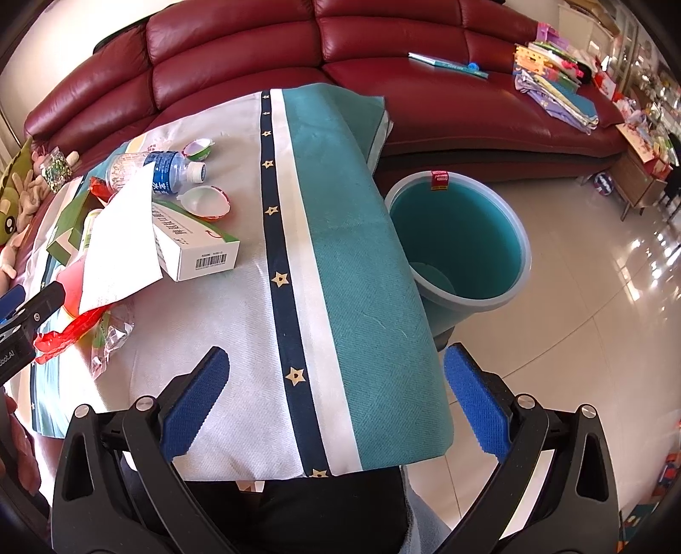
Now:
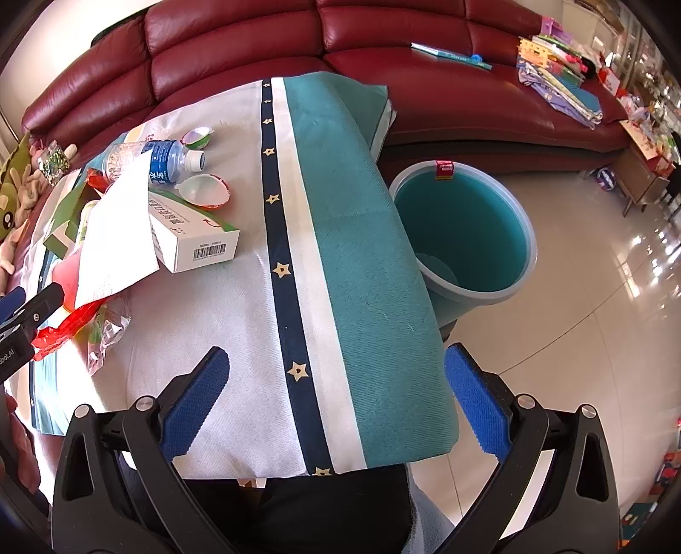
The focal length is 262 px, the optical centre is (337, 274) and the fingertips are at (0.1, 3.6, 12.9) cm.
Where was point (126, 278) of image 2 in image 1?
[130, 286]
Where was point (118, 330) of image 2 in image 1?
[121, 336]
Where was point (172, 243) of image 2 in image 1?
[175, 253]
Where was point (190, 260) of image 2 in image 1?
[192, 269]
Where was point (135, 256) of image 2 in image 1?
[138, 265]
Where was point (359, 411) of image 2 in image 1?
[354, 414]
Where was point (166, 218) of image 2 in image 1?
[169, 228]
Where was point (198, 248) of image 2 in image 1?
[200, 258]
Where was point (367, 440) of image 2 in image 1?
[363, 443]
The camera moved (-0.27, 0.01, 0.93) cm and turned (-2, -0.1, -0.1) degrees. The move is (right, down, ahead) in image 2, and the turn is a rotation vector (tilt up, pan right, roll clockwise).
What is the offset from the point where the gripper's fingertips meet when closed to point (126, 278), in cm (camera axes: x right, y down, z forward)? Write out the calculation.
Same point in image 1: (130, 286)
Lens distortion: too large to triangulate
Depth ≈ 17.5 cm
Right of the camera ≈ -18.5 cm
Down from the camera ≈ 0.3 cm
From the fingertips = (right, down, depth) - fingertips = (-18.5, 0.3, 17.5) - (0.1, 3.6, 12.9) = (-18.6, -3.3, 4.6) cm
Between the fingers? no
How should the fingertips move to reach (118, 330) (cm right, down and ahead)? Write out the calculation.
Same point in image 1: (121, 336)
Lens distortion: too large to triangulate
Depth ≈ 17.2 cm
Right of the camera ≈ -20.0 cm
Down from the camera ≈ 5.1 cm
From the fingertips = (right, down, depth) - fingertips = (-20.0, 5.1, 17.2) - (0.1, 3.6, 12.9) = (-20.1, 1.5, 4.3) cm
Between the fingers? no
